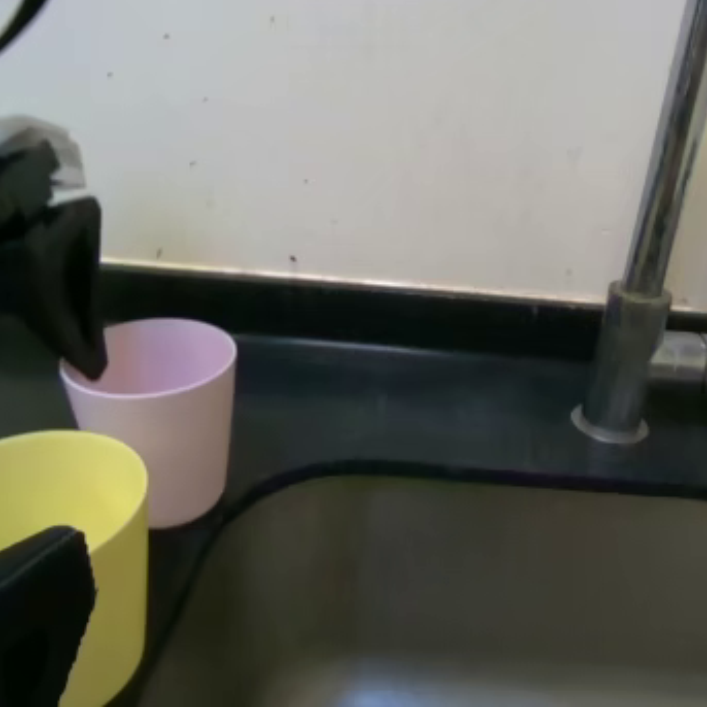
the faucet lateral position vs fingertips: right: 122 mm
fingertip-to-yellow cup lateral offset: left: 147 mm
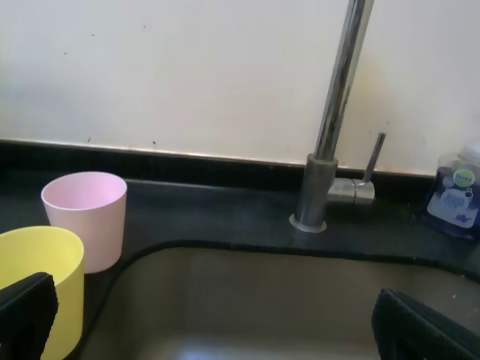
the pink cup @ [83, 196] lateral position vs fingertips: left: 136 mm
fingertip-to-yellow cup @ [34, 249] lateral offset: left: 146 mm
